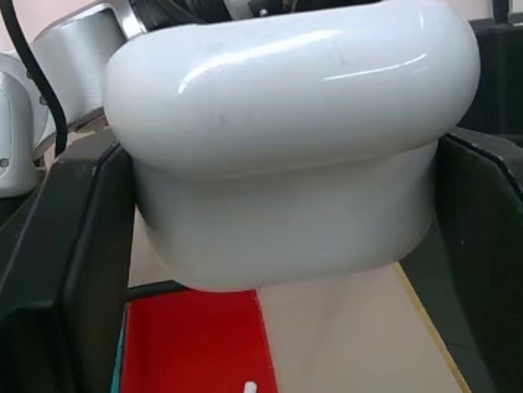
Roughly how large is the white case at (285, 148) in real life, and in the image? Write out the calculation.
Physical size ≈ 4.8 cm
Opposite edges: (134, 167), (451, 128)
Size in pixels = √((451 − 134)² + (167 − 128)²) = 319 px
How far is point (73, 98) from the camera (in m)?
0.286
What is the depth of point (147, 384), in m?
0.303
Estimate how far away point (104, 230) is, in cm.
7.7
